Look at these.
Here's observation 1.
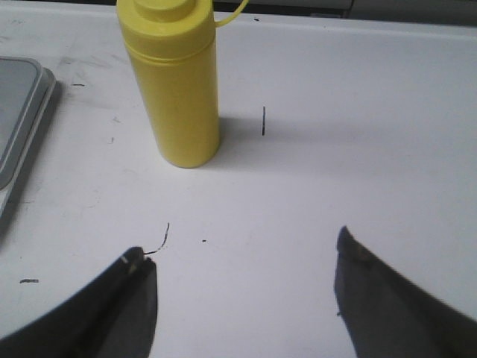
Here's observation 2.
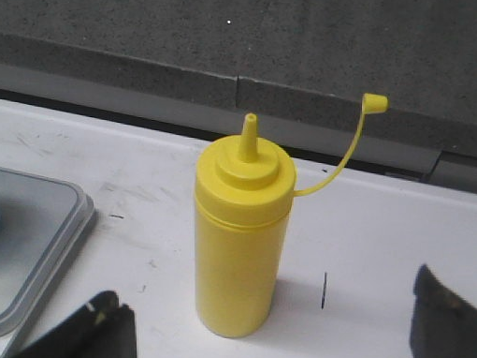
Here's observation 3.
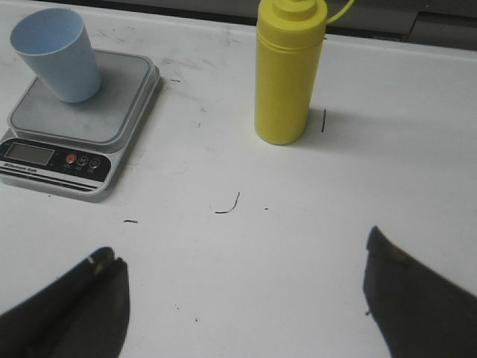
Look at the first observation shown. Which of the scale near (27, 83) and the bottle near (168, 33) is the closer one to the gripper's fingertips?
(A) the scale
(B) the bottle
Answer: B
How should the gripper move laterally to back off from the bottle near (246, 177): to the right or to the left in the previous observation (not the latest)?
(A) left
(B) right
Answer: B
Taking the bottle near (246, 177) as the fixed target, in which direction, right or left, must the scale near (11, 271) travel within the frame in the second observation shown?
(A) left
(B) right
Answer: B
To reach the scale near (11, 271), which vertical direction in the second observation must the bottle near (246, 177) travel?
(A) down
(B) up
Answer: A
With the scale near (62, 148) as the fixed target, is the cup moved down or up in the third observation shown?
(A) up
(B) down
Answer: B
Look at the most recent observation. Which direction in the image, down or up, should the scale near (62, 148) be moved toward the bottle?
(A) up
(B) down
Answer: A
